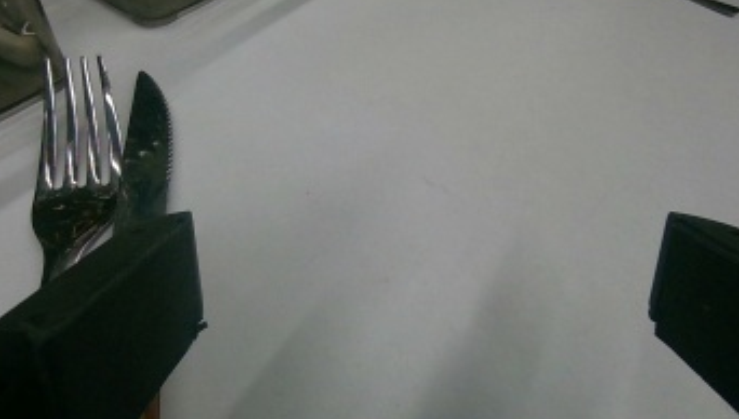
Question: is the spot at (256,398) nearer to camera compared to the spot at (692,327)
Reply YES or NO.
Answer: NO

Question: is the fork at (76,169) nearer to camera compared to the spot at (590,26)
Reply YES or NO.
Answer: YES

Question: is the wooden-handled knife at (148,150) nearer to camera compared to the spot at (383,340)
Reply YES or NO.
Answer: NO

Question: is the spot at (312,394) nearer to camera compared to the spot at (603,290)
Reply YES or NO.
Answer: YES

